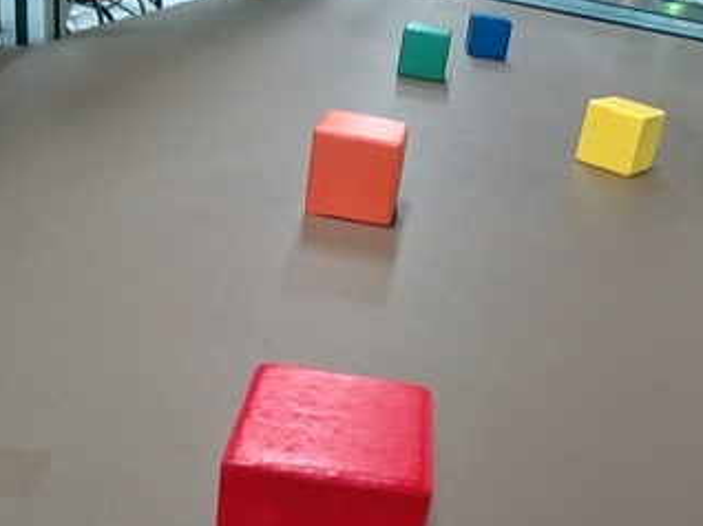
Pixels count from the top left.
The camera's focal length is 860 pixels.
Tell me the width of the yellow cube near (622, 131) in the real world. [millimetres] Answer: 61 millimetres or so.
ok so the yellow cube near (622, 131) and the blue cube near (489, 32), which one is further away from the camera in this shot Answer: Probably the blue cube.
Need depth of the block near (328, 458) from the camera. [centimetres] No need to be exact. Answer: Roughly 21 centimetres from the viewpoint.
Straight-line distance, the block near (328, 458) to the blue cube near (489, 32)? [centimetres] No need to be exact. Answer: 99 centimetres
